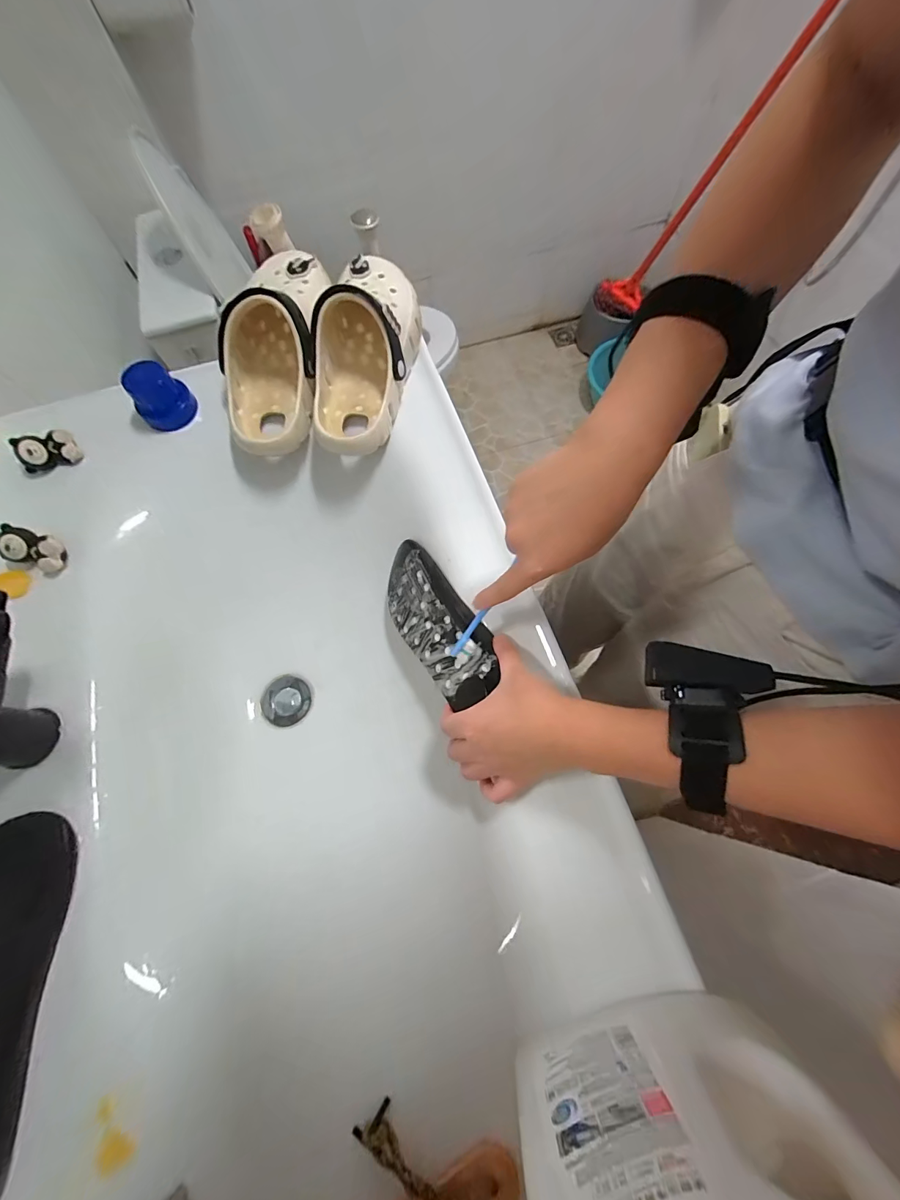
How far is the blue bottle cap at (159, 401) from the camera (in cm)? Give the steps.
Edges: (127, 367), (187, 426)
Real span ≈ 9.7 cm
Span in the image = √((187 − 127)² + (426 − 367)²) = 84 px
Focal length ≈ 410 px
Depth = focal length × real span / span in the image = 410 × 9.7 / 84 = 47.3 cm
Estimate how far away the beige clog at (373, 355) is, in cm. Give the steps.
Edges: (367, 255), (367, 456)
Real span ≈ 21.9 cm
Span in the image = 456 − 255 = 201 px
Depth = focal length × real span / span in the image = 410 × 21.9 / 201 = 44.7 cm
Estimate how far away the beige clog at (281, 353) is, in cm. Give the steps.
Edges: (285, 251), (258, 456)
Real span ≈ 23.1 cm
Span in the image = √((285 − 258)² + (456 − 251)²) = 207 px
Depth = focal length × real span / span in the image = 410 × 23.1 / 207 = 45.8 cm
